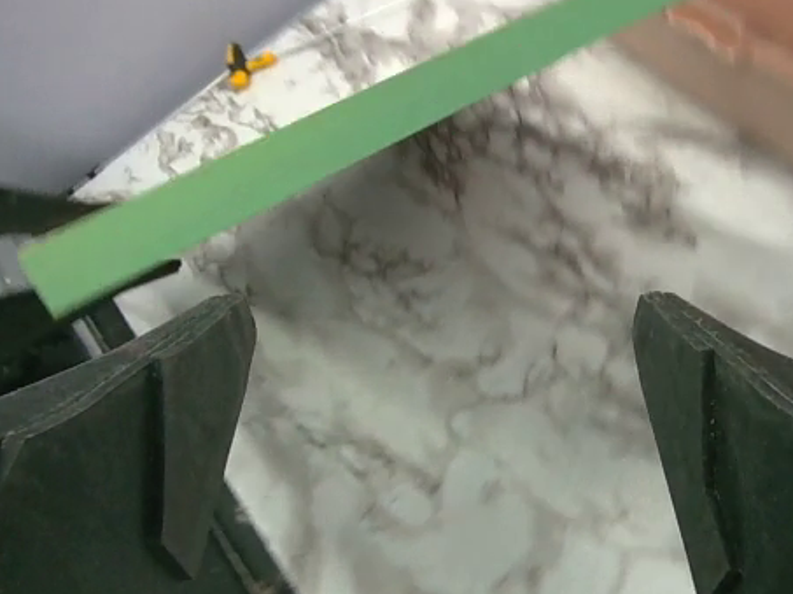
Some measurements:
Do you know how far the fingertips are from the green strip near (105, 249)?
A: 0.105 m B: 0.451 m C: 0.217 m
A: 0.105 m
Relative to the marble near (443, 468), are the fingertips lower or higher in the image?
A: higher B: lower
A: higher
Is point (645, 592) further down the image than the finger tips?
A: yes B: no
A: yes
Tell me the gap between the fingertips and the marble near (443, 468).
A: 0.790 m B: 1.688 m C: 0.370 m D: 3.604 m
C: 0.370 m
